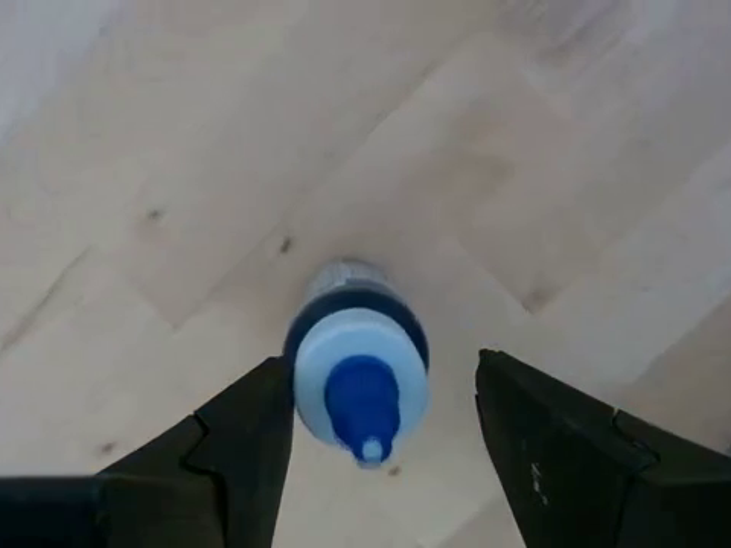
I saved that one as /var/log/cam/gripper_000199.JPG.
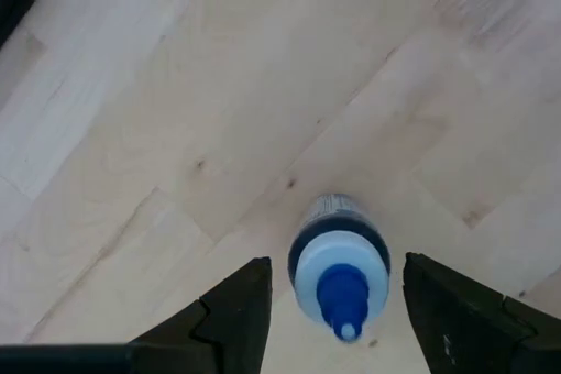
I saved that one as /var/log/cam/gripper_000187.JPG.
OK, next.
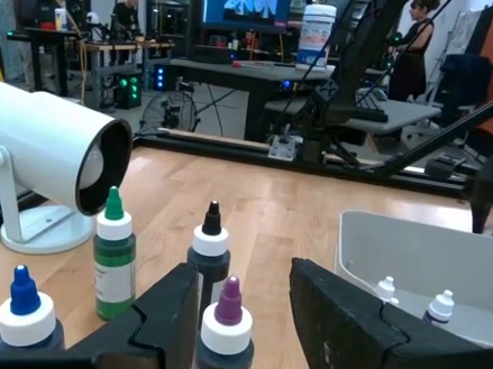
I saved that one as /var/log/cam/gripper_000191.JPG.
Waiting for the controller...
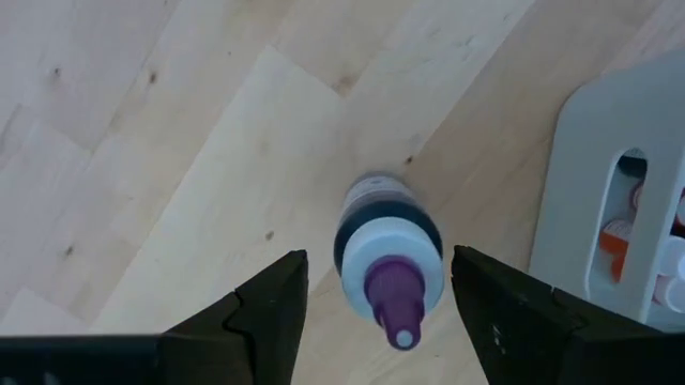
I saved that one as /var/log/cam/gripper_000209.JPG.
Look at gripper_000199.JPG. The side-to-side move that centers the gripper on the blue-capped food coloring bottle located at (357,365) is 6 mm left.
